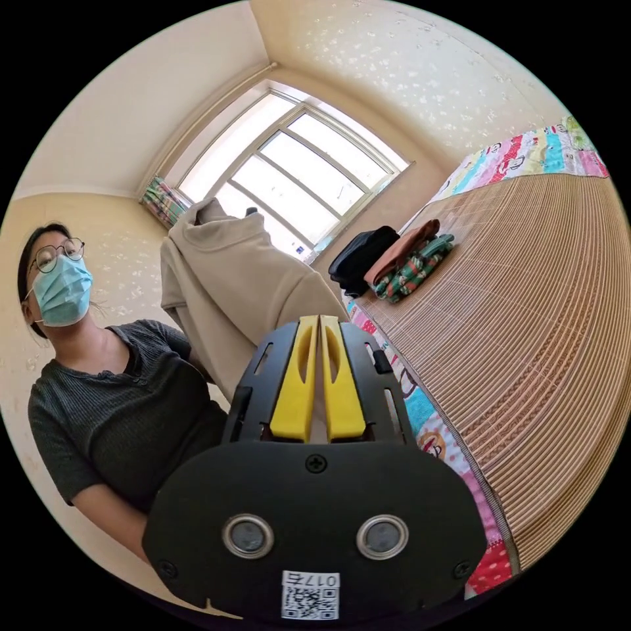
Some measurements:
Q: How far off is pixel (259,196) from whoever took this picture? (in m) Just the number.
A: 1.466
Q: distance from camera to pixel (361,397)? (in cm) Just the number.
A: 6.9
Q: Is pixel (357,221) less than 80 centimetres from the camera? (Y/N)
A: N
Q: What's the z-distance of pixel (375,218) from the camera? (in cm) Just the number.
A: 127.1
